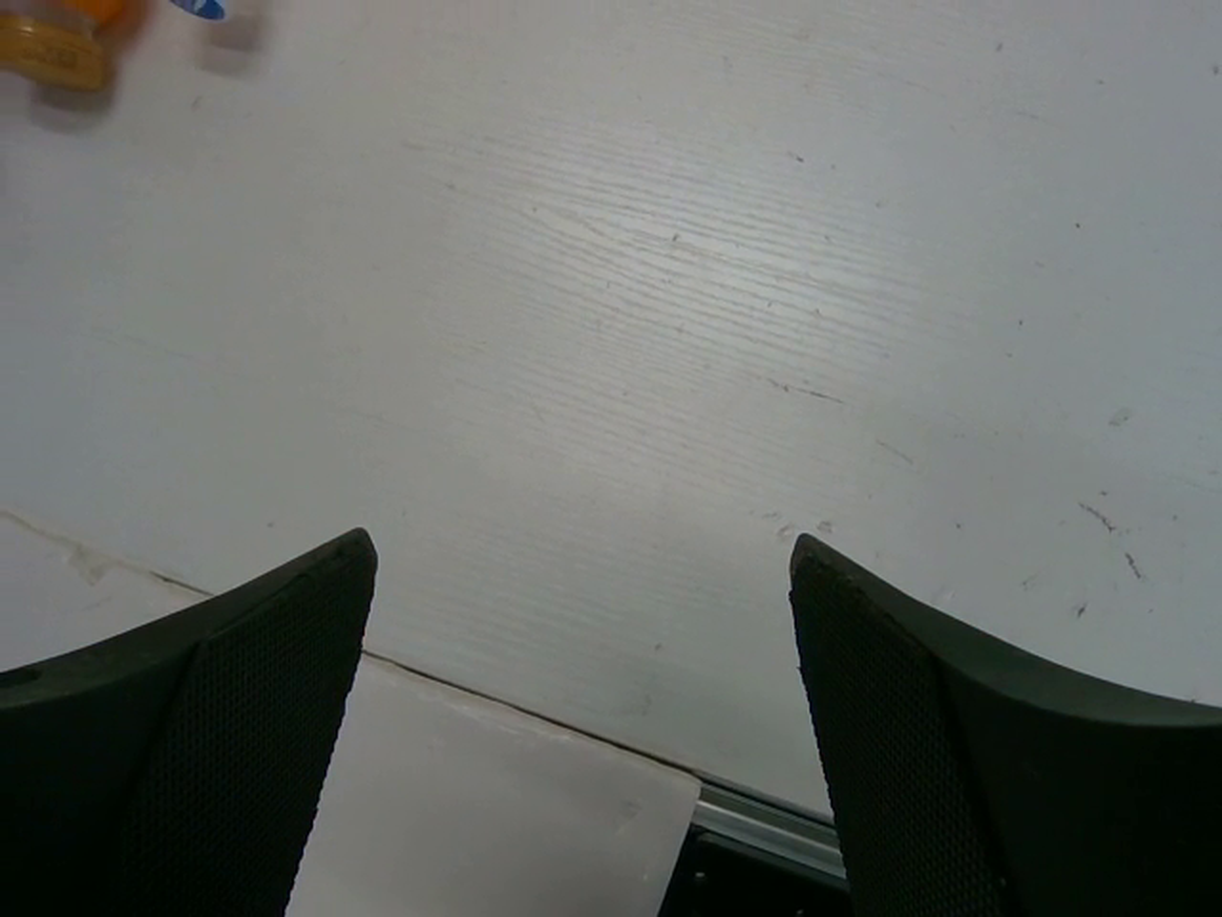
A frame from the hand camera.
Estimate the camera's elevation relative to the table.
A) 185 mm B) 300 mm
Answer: B) 300 mm
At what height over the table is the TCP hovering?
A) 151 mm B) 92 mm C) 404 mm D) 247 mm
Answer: A) 151 mm
